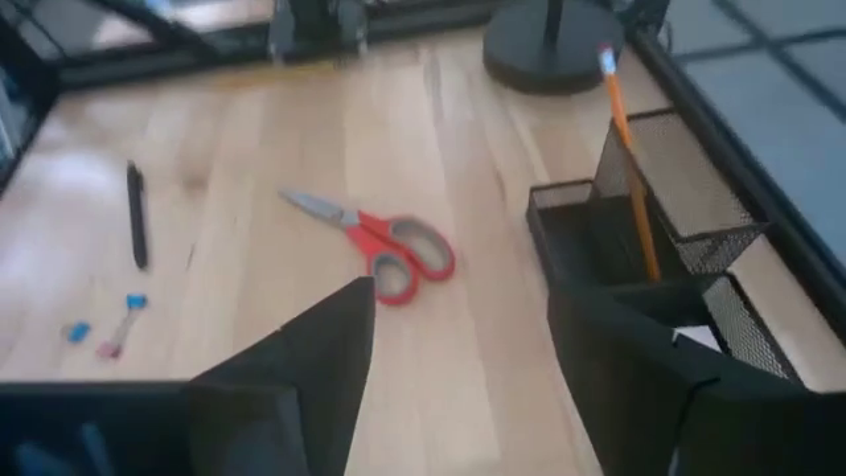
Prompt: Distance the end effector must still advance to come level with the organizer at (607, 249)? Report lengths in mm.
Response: 214

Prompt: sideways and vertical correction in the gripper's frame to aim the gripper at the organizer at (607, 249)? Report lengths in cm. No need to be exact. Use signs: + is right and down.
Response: [13, 7]

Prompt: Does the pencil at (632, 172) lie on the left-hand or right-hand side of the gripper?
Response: right

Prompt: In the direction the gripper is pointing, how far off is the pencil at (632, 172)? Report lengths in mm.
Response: 188

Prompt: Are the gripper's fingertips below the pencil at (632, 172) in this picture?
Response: yes

